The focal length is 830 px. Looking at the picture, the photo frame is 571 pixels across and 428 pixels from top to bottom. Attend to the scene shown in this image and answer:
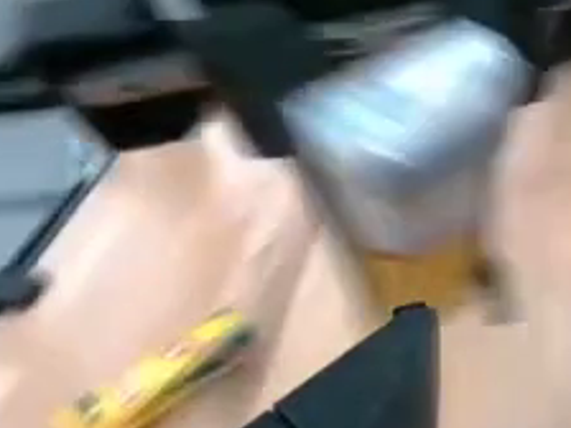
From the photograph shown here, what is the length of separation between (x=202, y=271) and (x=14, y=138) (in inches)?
95.93

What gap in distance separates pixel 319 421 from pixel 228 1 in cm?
17.2

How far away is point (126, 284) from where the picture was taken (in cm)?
53.0

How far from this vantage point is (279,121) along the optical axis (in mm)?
212

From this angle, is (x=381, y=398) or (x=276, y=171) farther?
(x=276, y=171)

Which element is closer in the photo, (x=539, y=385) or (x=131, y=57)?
(x=131, y=57)

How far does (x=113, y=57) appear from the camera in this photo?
9.62 inches

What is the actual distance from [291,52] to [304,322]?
0.26 m

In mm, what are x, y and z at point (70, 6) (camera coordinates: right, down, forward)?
(-54, -54, 234)

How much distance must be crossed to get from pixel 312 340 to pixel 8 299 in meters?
0.20

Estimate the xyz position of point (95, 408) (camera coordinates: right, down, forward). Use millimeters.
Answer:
(-88, 94, 433)

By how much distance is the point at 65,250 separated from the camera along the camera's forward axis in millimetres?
578

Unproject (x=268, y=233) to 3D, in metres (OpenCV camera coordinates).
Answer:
(-0.008, 0.012, 0.529)

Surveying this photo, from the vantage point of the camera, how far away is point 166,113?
26.7 cm

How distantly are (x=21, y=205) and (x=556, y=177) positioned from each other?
2.13 meters

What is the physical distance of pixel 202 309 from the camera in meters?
0.49

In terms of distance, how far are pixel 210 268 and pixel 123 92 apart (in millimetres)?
272

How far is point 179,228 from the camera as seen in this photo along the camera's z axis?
563 mm

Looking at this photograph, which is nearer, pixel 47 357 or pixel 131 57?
pixel 131 57

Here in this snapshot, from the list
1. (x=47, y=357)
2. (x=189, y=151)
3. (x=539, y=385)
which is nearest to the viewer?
(x=539, y=385)

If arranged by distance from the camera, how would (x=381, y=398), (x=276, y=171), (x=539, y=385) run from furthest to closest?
(x=276, y=171) > (x=539, y=385) > (x=381, y=398)

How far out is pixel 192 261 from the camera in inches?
20.85

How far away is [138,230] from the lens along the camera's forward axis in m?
0.57
